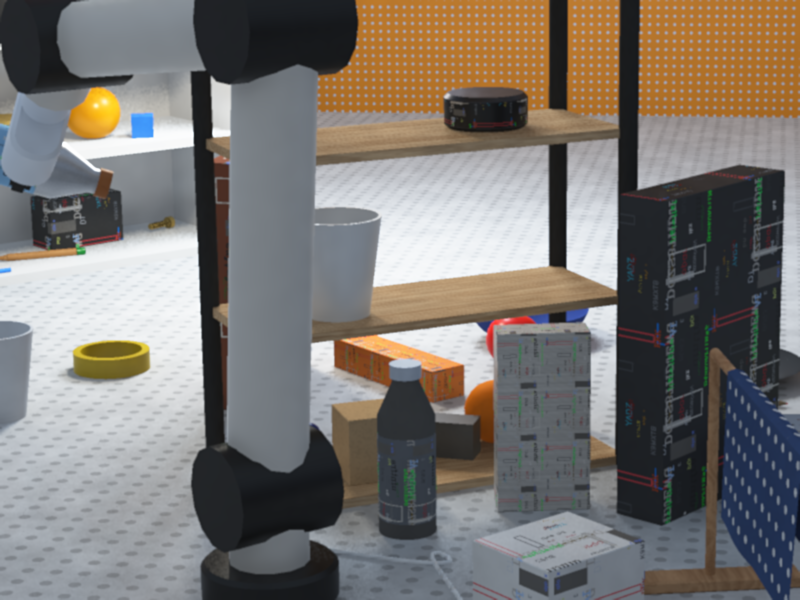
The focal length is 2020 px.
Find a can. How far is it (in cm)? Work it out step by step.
Pixel: (485, 109)
Endpoints: (444, 110), (527, 110)
Apparent size = 527 − 444 = 83 px
Physical size ≈ 8.3 cm
Depth = focal length × physical size ÷ apparent size = 2020 × 8.3 ÷ 83 = 202.0 cm
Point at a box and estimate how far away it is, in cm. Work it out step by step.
Pixel: (542, 416)
Endpoints: (542, 324), (542, 510)
Apparent size = 510 − 324 = 186 px
Physical size ≈ 18.4 cm
Depth = focal length × physical size ÷ apparent size = 2020 × 18.4 ÷ 186 = 199.8 cm
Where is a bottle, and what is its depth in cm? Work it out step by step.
Pixel: (406, 456)
Endpoints: (405, 359), (407, 539)
Apparent size = √((407 − 405)² + (539 − 359)²) = 180 px
Physical size ≈ 17.1 cm
Depth = focal length × physical size ÷ apparent size = 2020 × 17.1 ÷ 180 = 191.9 cm
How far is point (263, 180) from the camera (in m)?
1.63
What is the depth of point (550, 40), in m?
2.14
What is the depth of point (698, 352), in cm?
193.1
